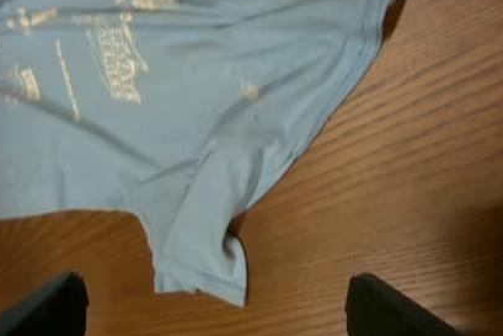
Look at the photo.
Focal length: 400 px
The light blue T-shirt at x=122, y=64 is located 33.3 centimeters from the end effector's fingertips.
